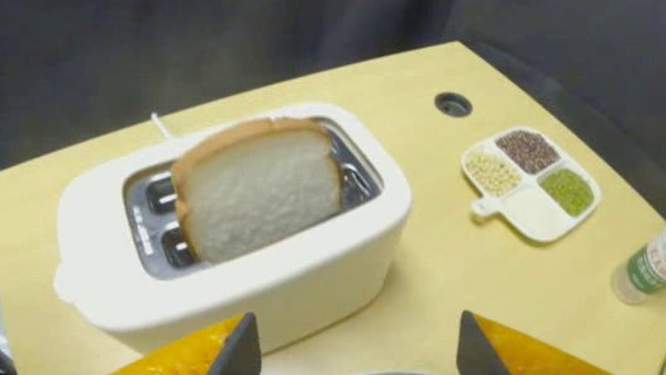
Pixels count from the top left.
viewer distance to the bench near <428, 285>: 15.3in
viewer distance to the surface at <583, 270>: 15.6in
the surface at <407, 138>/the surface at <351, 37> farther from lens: The surface at <351, 37>
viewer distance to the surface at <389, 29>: 28.7in
